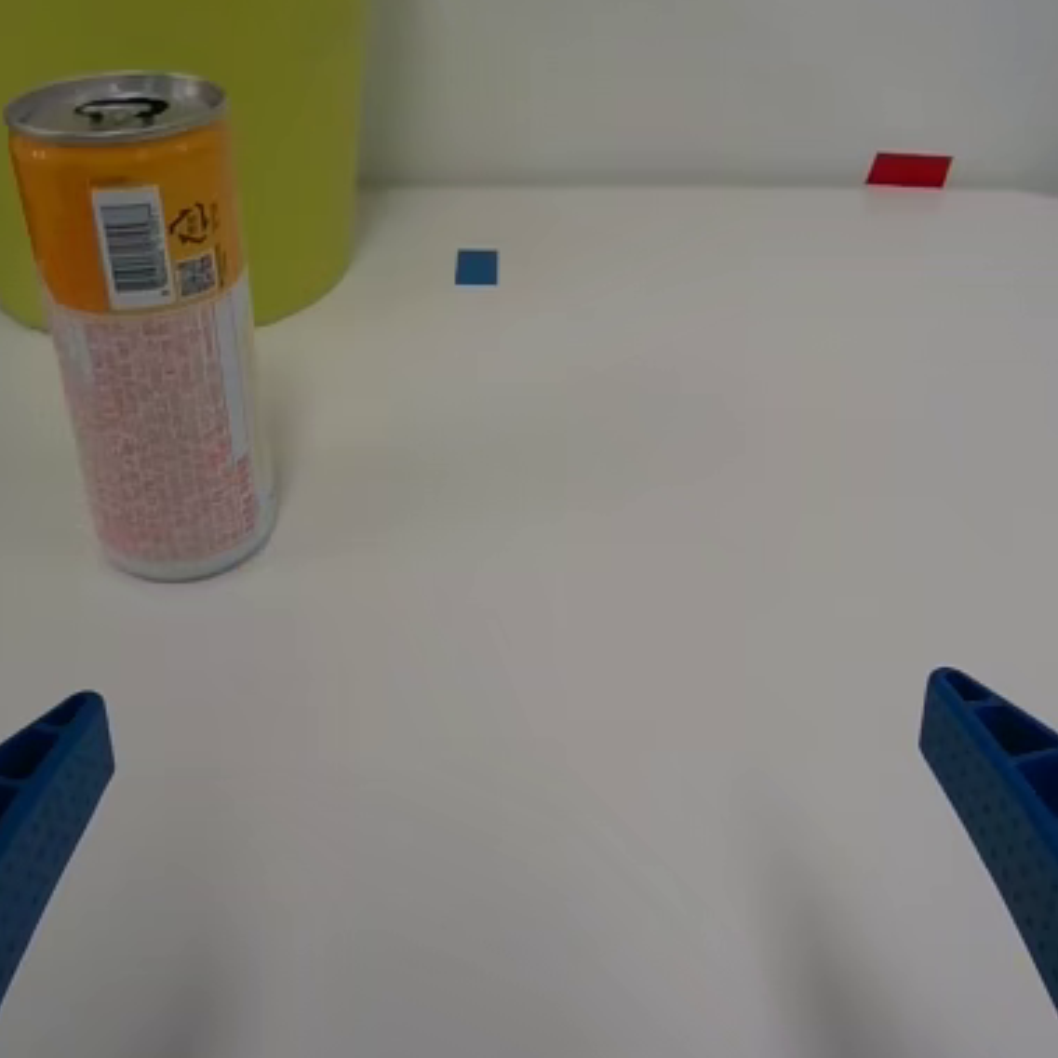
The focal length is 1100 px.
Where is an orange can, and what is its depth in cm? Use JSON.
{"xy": [140, 322], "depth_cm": 26.8}
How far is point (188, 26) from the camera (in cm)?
37.6
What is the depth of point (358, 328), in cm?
45.1
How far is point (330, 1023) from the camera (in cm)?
20.8
